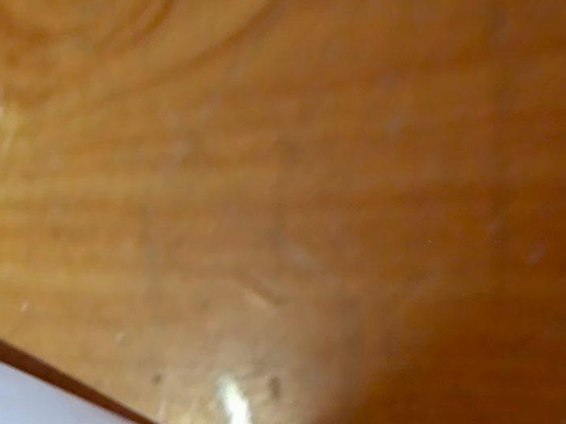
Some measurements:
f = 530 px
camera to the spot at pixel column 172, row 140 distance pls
8.2 centimeters.
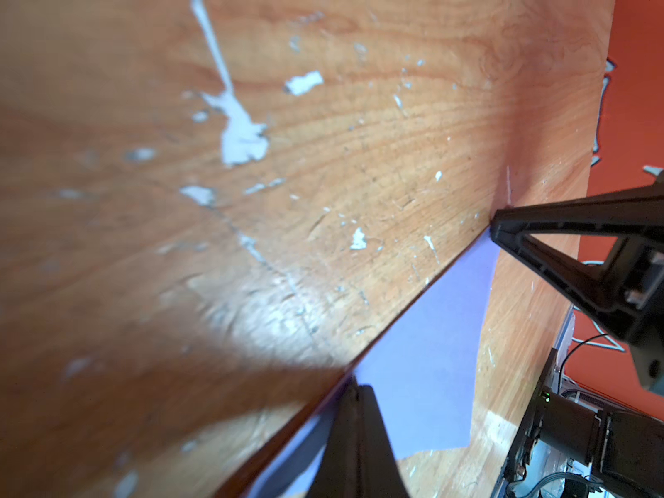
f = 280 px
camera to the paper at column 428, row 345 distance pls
12.9 centimeters.
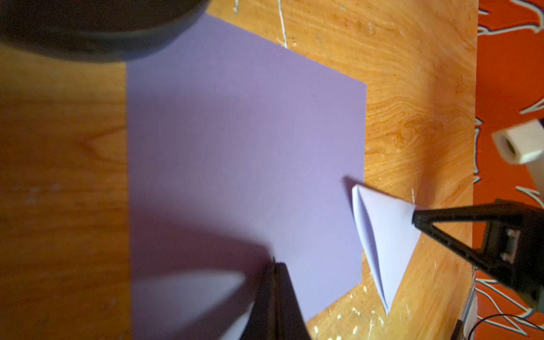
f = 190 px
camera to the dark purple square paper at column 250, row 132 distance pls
8.8 centimeters.
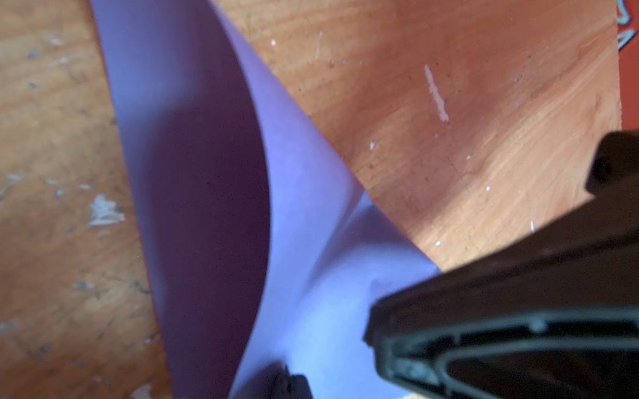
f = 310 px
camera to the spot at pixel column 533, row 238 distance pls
7.3 centimeters.
